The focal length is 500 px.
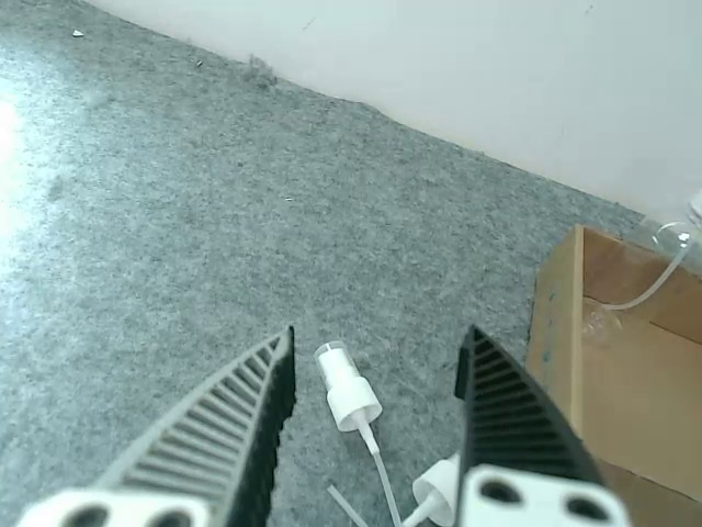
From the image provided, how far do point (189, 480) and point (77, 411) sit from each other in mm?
241

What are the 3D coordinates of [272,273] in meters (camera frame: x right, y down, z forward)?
(-0.051, 0.010, 0.362)

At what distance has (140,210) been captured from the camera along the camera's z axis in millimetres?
367

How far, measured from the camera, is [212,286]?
34.4 cm

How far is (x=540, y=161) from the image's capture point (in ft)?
1.720

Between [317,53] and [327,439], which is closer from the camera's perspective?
[327,439]

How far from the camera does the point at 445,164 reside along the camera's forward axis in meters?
0.487

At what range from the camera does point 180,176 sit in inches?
15.66

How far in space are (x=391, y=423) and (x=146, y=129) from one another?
30.7 centimetres

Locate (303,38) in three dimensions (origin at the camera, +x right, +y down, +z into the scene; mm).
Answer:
(-40, -224, 505)

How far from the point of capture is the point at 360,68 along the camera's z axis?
50.7 cm

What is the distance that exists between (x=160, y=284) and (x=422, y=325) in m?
0.188

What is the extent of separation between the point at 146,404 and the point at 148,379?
1.5 centimetres

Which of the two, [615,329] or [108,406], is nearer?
[108,406]

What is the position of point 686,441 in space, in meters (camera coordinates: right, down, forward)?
(0.246, 0.130, 0.356)

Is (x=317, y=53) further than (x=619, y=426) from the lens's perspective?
Yes

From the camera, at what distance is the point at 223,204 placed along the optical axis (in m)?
0.391

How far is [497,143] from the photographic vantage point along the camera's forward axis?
0.524 m

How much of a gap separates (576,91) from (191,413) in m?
0.474

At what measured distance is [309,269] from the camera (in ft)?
1.225

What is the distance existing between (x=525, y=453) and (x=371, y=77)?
0.478m
